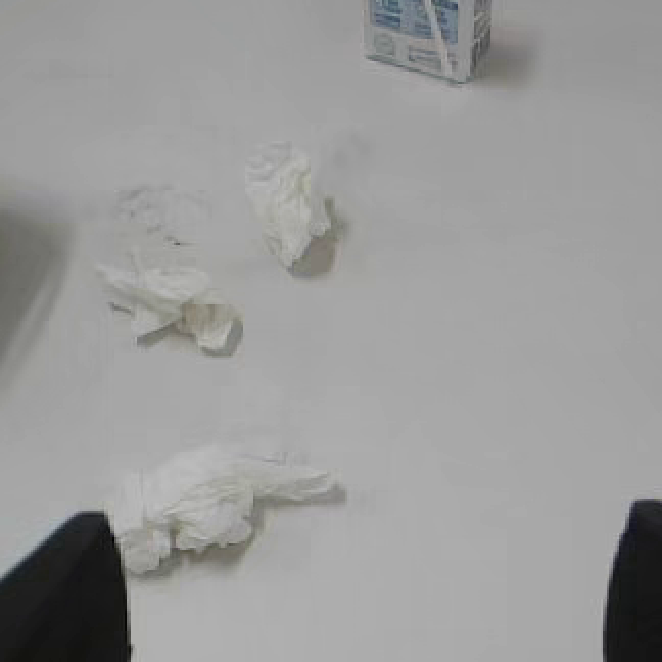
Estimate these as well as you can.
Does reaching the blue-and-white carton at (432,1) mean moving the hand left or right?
Right
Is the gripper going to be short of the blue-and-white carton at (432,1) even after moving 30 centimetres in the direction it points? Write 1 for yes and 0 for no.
1
